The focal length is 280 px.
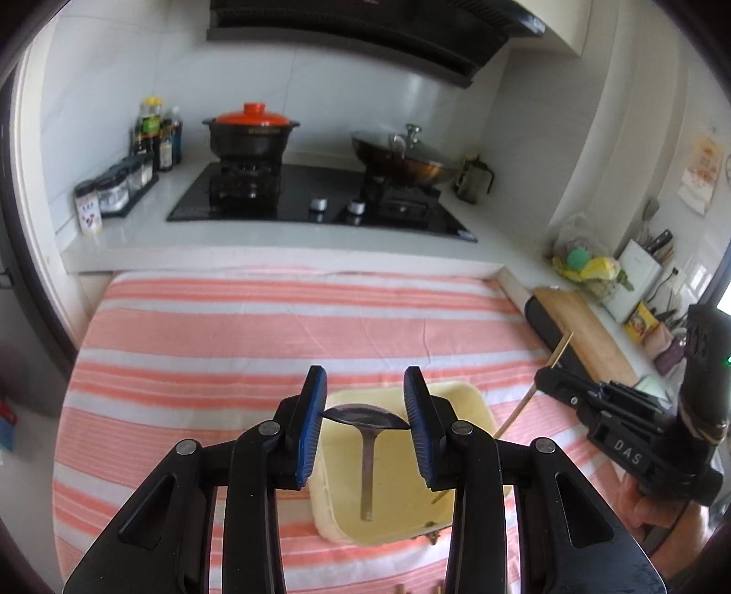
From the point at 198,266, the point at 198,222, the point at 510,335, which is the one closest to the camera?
the point at 198,266

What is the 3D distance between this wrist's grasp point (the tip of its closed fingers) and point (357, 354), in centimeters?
28.6

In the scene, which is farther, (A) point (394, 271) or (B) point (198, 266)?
(A) point (394, 271)

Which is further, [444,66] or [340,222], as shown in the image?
[444,66]

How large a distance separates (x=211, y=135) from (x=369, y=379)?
0.647 m

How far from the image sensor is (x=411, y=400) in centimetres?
10.1

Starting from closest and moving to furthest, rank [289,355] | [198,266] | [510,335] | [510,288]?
[289,355]
[198,266]
[510,335]
[510,288]

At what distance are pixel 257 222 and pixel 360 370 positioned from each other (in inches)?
13.86

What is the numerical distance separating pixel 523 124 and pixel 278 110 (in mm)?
862

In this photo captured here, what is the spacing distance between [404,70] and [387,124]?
22.9cm

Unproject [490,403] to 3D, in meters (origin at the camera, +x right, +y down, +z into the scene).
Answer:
(0.199, 0.158, 0.388)

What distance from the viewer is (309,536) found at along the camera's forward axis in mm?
211

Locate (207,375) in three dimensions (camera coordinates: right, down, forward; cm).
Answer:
(-20.3, 9.5, 31.9)

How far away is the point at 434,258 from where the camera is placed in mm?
585

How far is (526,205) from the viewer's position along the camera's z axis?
2.634 ft

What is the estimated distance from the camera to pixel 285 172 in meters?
0.772

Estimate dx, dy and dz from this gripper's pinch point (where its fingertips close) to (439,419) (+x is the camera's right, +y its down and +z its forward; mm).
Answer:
(25, 3, -48)

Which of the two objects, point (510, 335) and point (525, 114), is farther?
point (525, 114)

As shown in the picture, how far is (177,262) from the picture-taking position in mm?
428

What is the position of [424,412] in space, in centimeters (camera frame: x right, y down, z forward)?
(2.0, 3.6, 8.7)

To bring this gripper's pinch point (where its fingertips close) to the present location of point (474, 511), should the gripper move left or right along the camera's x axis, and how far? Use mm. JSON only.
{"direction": "right", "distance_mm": 25}

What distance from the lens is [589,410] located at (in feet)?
0.404

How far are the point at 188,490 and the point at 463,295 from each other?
60.9cm

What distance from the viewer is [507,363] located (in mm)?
468

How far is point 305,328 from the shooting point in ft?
1.391

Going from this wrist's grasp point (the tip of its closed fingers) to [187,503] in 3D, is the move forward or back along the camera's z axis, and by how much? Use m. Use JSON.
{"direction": "back", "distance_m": 0.086}

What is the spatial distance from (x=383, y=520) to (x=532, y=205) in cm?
94.8
